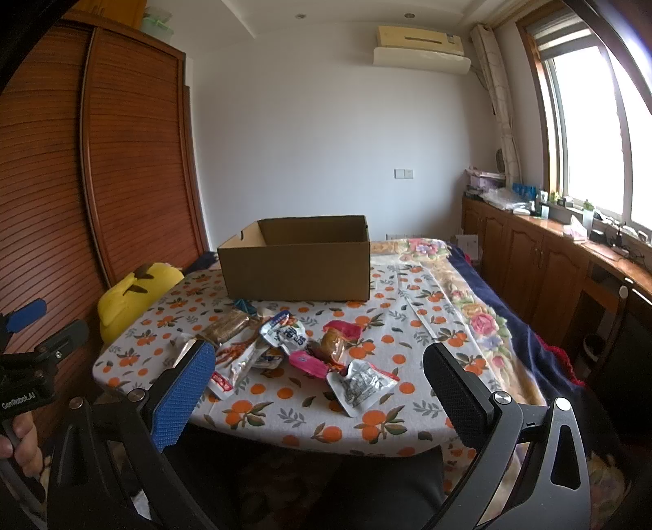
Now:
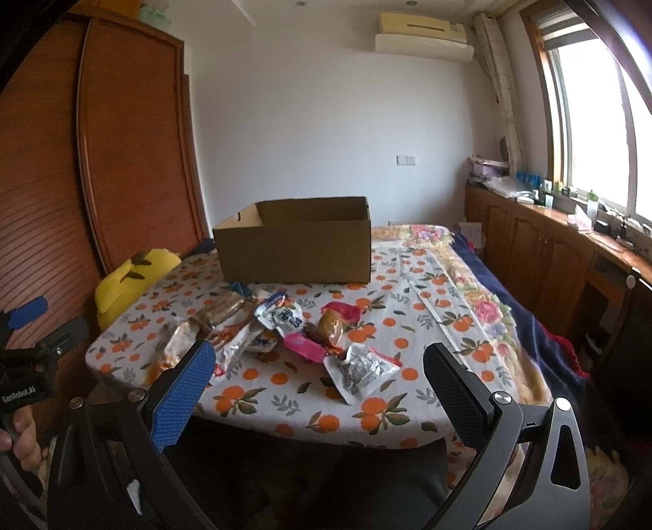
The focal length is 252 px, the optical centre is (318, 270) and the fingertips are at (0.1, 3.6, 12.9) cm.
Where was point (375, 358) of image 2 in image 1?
[375, 373]
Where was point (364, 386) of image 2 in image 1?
[364, 399]
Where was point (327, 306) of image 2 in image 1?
[329, 325]
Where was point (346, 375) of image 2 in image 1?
[347, 389]
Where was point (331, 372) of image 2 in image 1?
[334, 387]
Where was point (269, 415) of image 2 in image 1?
[276, 427]
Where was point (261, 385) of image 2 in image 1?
[267, 399]
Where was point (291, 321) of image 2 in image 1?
[295, 339]
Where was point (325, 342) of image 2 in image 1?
[327, 359]
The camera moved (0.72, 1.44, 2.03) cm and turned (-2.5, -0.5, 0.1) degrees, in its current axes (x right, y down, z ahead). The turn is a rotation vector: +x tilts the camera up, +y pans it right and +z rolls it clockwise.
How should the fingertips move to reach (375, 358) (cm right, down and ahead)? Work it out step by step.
In image 1: (375, 373)
Lens distortion: small
With the camera's turn undone = (375, 373) rotated by (2.5, 0.5, -0.1) degrees = (377, 360)
Disparity in x = 377 - 375 = 2 px, too small to triangulate
Estimated depth ≈ 27.7 cm
Right of the camera ≈ 6.7 cm
Down from the camera ≈ 10.3 cm
Offset = (right, down, depth) - fingertips = (6.7, 10.3, 27.7) - (0.1, 3.6, 12.9) = (6.6, 6.7, 14.8) cm
Between the fingers? no
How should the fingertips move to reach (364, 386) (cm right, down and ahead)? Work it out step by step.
In image 1: (364, 399)
Lens distortion: too large to triangulate
Estimated depth ≈ 25.1 cm
Right of the camera ≈ 5.0 cm
Down from the camera ≈ 12.7 cm
Offset = (right, down, depth) - fingertips = (5.0, 12.7, 25.1) - (0.1, 3.6, 12.9) = (4.9, 9.1, 12.2) cm
Between the fingers? no
